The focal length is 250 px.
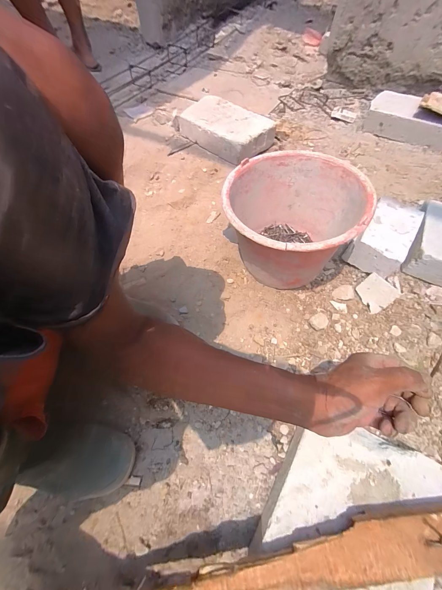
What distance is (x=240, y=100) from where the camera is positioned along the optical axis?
1.103 metres

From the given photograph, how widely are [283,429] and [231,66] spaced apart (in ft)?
5.553

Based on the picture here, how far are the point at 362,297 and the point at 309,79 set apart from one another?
1203 millimetres

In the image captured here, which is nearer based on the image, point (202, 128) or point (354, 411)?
point (354, 411)

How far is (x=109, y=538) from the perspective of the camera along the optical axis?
0.396 meters

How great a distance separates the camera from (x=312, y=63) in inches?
50.68

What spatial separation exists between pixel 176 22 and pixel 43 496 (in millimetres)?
2101

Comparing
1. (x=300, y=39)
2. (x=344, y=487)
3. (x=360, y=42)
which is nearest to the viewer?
(x=344, y=487)

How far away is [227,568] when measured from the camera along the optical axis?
0.304 meters

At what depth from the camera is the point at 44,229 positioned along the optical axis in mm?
149

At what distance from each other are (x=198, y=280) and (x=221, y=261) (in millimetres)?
83

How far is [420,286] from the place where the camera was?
585mm

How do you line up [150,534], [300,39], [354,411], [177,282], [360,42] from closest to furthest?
[354,411] < [150,534] < [177,282] < [360,42] < [300,39]

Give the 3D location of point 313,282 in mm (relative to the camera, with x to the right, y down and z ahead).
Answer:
(227, -30, 603)

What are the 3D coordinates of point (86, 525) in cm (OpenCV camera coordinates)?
(-21.8, 37.4, 40.1)

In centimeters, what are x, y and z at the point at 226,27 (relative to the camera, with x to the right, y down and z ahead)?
(3.3, -154.7, 143.0)

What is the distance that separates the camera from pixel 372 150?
2.835ft

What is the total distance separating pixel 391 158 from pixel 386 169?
0.066 meters

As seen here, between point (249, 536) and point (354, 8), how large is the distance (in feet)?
4.992

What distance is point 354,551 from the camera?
298 mm

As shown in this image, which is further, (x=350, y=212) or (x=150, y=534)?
(x=350, y=212)

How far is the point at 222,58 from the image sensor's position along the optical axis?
132.4 centimetres
